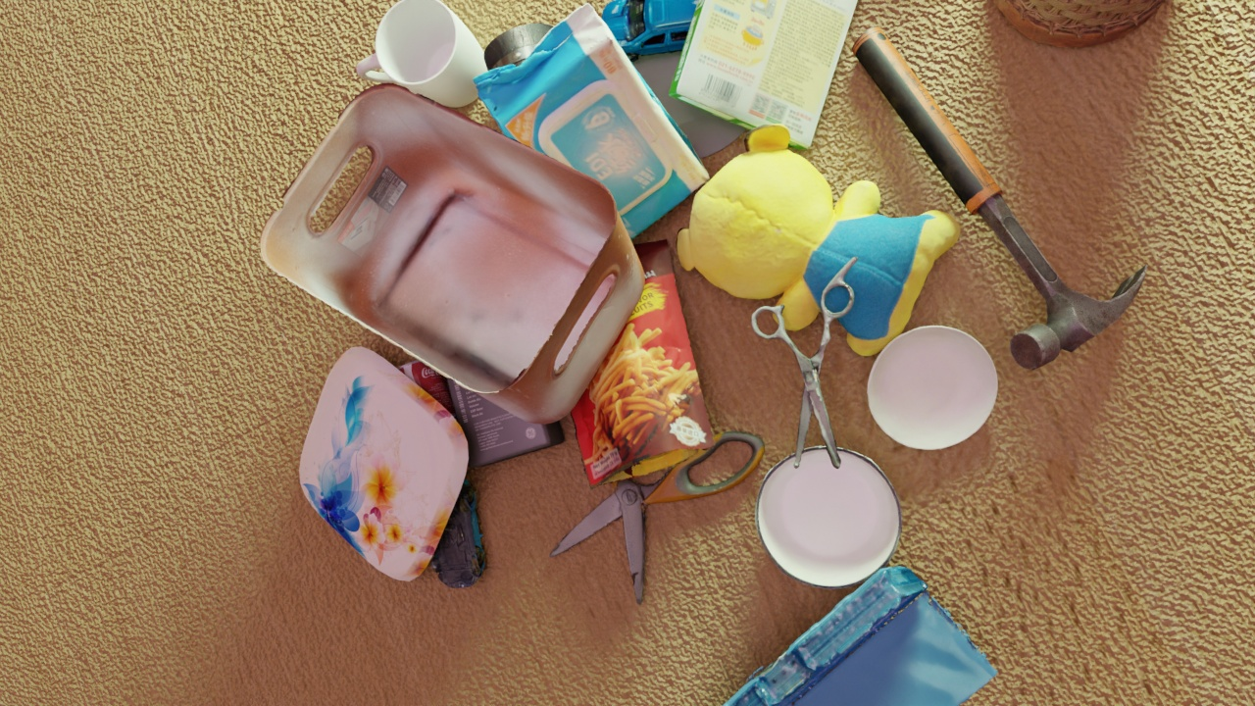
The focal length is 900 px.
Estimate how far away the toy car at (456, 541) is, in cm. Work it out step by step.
Edges: (474, 490), (439, 578)
Actual size ~ 9.0 cm
Size in the image = sqrt((474 - 439)**2 + (578 - 490)**2) = 95 px
Depth = focal length * actual size / size in the image = 900 * 9.0 / 95 = 85.3 cm
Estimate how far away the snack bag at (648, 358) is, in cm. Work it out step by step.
Edges: (637, 245), (685, 457)
Actual size ~ 19.4 cm
Size in the image = sqrt((685 - 637)**2 + (457 - 245)**2) = 217 px
Depth = focal length * actual size / size in the image = 900 * 19.4 / 217 = 80.5 cm
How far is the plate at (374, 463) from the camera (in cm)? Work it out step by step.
Edges: (416, 383), (348, 543)
Actual size ~ 16.2 cm
Size in the image = sqrt((416 - 348)**2 + (543 - 383)**2) = 174 px
Depth = focal length * actual size / size in the image = 900 * 16.2 / 174 = 83.8 cm
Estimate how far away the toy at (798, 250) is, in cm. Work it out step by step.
Edges: (694, 194), (913, 311)
Actual size ~ 20.7 cm
Size in the image = sqrt((913 - 694)**2 + (311 - 194)**2) = 248 px
Depth = focal length * actual size / size in the image = 900 * 20.7 / 248 = 75.1 cm
